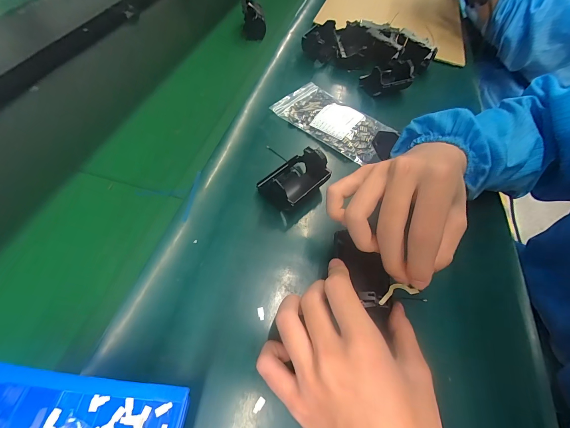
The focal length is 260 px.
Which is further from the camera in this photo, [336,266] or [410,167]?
[336,266]

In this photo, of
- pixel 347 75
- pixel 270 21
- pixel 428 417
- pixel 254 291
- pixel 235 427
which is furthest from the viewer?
pixel 270 21

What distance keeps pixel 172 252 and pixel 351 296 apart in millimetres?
165

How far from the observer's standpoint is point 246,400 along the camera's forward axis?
0.647ft

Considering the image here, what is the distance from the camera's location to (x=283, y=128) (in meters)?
0.36

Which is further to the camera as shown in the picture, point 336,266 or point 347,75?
point 347,75

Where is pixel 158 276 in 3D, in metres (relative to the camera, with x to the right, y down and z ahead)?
(-0.112, 0.055, 0.232)

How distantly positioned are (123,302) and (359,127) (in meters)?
0.33

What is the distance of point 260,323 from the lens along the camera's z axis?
0.738ft

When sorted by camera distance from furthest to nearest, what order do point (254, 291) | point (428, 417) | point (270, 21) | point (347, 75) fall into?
point (270, 21)
point (347, 75)
point (254, 291)
point (428, 417)

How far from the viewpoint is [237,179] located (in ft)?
0.99

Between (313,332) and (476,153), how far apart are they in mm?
217

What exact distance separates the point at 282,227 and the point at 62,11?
80.6 centimetres

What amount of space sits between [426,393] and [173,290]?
204 millimetres

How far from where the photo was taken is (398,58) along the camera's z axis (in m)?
0.43

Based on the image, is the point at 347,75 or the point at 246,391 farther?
the point at 347,75

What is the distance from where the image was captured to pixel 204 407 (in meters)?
0.19

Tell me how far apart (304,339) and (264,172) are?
0.19 meters

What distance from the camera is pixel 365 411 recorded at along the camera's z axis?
14.8cm

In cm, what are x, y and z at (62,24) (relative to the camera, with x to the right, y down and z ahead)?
(-54.1, -46.0, 63.9)

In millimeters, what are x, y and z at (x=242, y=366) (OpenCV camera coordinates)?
(-34, 121, 209)

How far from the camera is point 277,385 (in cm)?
18.0

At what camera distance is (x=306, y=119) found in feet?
1.18
